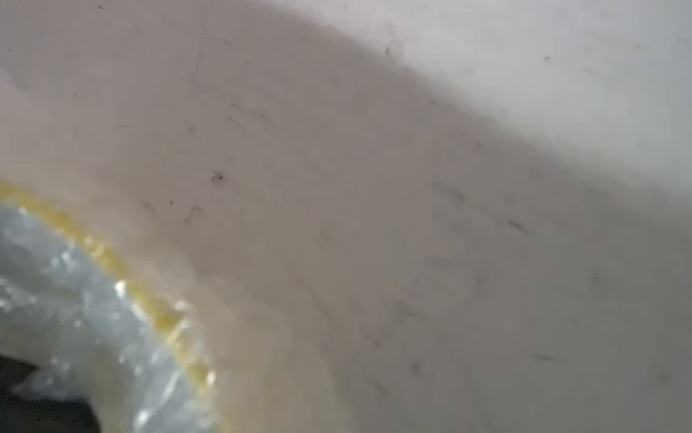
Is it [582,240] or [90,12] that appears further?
[90,12]

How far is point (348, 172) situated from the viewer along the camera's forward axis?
4.48 inches

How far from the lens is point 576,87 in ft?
0.343

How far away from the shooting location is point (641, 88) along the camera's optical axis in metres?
0.102

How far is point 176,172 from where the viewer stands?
12.3 cm

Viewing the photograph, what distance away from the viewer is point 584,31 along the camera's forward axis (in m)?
0.104

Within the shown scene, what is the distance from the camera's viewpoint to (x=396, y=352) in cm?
11.4

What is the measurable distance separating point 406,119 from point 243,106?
38 mm

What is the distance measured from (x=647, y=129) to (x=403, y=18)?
4.8cm

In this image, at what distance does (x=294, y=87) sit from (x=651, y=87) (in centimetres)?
6.7

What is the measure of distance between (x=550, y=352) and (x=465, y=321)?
0.60 inches

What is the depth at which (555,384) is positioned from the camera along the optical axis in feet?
0.353

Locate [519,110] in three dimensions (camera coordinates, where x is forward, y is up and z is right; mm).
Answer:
(107, 20, 32)

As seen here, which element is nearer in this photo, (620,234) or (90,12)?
(620,234)

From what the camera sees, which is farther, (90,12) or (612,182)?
(90,12)

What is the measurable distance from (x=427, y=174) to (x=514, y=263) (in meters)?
0.023

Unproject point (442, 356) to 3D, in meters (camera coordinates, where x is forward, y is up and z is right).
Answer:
(0.112, -0.026, 0.018)

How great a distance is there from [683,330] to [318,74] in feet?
0.263

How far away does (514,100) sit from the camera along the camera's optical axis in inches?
4.20

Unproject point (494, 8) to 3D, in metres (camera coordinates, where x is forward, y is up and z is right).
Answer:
(0.107, 0.039, 0.028)

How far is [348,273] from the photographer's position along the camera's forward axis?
11.5cm
